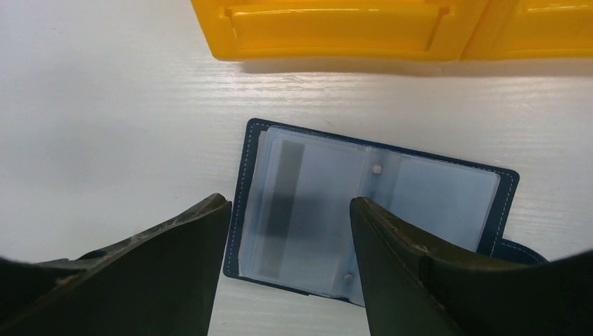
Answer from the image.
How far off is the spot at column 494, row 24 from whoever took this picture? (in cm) Roughly 12.5 cm from the viewpoint.
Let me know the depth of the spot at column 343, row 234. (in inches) 7.4 in.
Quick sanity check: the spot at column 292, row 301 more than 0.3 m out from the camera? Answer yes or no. No
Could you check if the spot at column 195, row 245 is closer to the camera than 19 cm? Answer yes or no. Yes
